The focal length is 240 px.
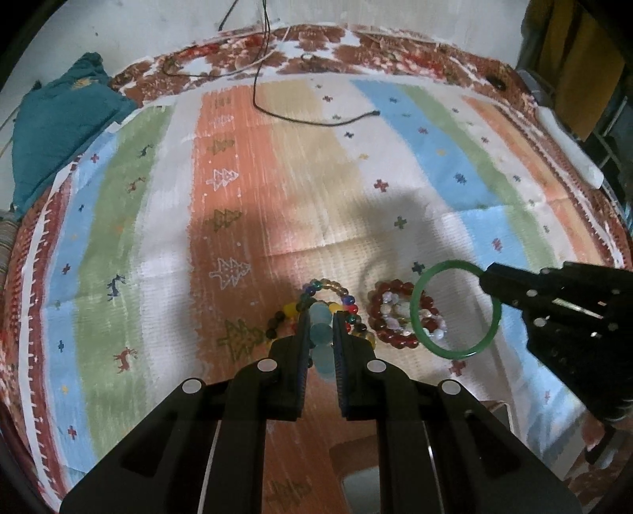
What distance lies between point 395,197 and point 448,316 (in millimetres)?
152

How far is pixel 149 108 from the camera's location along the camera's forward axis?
34.2 centimetres

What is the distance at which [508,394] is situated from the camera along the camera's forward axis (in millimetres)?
177

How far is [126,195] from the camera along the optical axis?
0.254 m

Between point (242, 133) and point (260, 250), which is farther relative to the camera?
point (242, 133)

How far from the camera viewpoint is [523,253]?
0.876ft

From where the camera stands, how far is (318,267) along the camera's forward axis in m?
0.236

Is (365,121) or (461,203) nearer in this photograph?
(461,203)

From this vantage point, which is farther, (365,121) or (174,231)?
(365,121)

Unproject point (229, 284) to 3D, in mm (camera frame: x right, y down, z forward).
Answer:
(-86, 23, 218)

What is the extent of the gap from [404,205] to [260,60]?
1.718 ft

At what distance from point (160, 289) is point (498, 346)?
0.364 m

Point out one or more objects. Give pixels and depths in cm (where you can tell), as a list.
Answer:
- black cable (317, 124)
- multicolour bead bracelet (340, 293)
- striped cloth (276, 197): 26.8 cm
- dark red bead bracelet (392, 312)
- teal cushion (59, 126)
- pale blue bead bracelet (321, 335)

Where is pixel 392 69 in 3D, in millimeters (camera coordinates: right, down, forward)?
(200, -532, 498)

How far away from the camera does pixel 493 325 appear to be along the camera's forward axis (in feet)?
0.436

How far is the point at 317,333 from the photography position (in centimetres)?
11.8

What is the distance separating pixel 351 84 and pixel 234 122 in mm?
272

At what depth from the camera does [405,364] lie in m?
0.201
